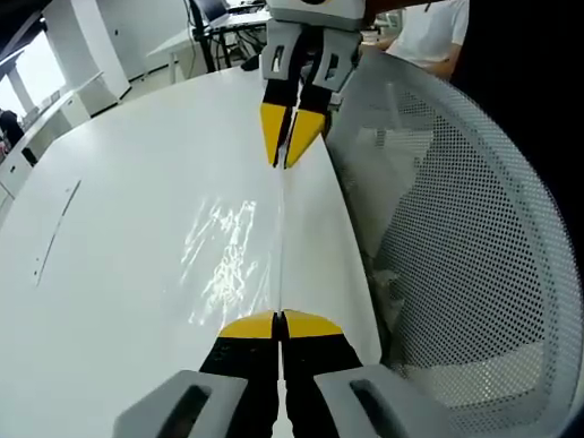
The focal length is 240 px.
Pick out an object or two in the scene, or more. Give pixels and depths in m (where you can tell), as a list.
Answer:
- clear plastic zip bag (232, 254)
- white table (110, 267): 0.275 m
- white mesh chair (461, 243)

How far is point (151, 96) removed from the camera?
0.653 meters

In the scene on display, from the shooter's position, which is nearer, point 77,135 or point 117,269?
point 117,269

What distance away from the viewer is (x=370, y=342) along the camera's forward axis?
0.653 ft

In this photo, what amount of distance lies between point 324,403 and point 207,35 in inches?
37.18

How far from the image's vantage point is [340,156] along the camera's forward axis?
347 mm

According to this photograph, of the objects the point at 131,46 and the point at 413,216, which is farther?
the point at 131,46

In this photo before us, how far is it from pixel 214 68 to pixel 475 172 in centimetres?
97.6

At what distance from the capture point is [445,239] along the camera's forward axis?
0.190m

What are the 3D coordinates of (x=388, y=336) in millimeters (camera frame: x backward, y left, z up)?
(-213, -101, -123)

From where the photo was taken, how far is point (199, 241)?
0.946 ft

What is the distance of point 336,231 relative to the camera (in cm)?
27.5

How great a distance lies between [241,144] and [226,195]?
116mm

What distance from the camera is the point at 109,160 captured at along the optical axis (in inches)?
17.68

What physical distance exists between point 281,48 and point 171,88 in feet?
2.317

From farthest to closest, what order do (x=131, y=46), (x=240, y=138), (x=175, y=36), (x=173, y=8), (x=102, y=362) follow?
(x=131, y=46) → (x=173, y=8) → (x=175, y=36) → (x=240, y=138) → (x=102, y=362)

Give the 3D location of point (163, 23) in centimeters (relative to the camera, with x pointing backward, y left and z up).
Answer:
(-274.6, 226.4, 348.7)

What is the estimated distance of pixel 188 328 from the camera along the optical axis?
0.224 meters
